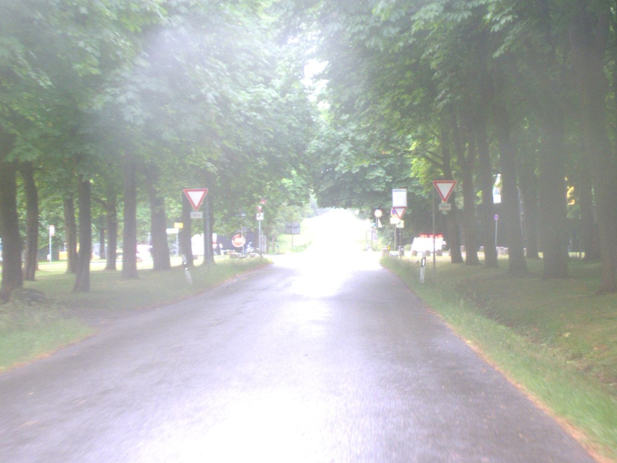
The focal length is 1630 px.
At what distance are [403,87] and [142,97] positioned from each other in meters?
17.2

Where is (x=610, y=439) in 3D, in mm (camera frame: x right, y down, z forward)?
(2126, 1460, 11428)

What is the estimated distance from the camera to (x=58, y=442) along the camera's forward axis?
464 inches

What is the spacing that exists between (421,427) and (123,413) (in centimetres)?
262

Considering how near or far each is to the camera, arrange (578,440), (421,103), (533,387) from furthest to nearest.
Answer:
(421,103)
(533,387)
(578,440)

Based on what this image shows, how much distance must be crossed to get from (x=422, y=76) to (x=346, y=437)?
37.5m

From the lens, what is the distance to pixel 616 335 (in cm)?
2572

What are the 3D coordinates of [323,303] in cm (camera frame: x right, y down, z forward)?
(31, 143, 3244)

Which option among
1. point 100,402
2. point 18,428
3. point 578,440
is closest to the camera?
point 578,440

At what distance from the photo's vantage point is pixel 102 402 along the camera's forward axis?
14.8 m

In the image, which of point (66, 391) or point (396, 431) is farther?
point (66, 391)

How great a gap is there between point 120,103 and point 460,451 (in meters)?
23.4

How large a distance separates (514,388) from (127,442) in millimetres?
4907

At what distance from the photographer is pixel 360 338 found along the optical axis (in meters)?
22.2

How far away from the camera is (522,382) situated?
633 inches

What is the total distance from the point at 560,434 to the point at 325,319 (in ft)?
50.4

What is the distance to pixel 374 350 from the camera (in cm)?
2019

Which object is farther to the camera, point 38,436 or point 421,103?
point 421,103

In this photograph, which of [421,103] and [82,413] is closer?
[82,413]

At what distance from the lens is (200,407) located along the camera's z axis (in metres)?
13.9

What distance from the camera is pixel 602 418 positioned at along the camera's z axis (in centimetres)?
1213

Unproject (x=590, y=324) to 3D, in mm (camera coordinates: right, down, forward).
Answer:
(4924, 1622, 28333)

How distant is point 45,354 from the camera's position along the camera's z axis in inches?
858
